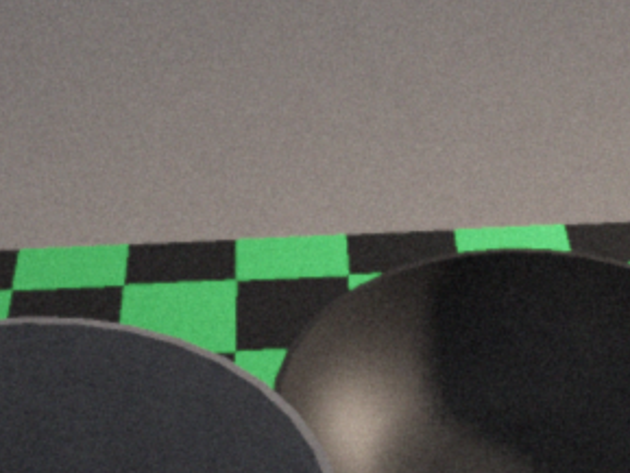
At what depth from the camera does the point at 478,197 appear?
2.239 m

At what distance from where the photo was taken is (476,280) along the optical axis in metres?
0.674

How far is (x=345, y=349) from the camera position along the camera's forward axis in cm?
65.1

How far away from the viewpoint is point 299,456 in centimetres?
49.8

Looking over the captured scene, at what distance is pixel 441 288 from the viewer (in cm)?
67.2

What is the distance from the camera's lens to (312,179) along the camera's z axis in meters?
2.286

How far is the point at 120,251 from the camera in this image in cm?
76.4

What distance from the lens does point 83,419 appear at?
1.834 ft
